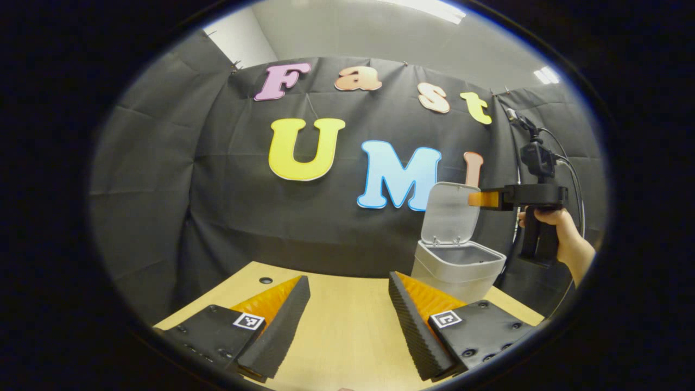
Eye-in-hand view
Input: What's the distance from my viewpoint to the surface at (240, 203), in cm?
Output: ~74.0 cm
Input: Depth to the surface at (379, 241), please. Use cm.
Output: ~75.7 cm
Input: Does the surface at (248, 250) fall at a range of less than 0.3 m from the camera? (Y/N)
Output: N
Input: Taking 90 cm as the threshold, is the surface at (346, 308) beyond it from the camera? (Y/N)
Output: N
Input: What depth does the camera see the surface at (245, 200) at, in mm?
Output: ~740 mm
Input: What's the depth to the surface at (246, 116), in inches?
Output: ~28.8 in
